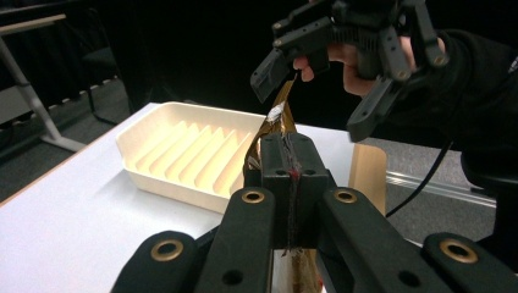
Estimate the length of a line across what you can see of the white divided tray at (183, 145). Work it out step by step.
Actual size ~ 16.2 cm
Edges: (169, 197), (197, 105)
Size in the image = sqrt((197 - 169)**2 + (197 - 105)**2) = 96 px
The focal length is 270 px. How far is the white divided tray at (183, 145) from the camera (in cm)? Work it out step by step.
Depth = focal length * actual size / size in the image = 270 * 16.2 / 96 = 45.6 cm
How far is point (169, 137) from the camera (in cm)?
43.8
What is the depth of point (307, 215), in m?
0.083
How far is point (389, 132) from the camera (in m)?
1.408
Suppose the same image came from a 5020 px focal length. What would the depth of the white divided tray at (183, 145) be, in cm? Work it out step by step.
Depth = focal length * actual size / size in the image = 5020 * 16.2 / 96 = 847.1 cm
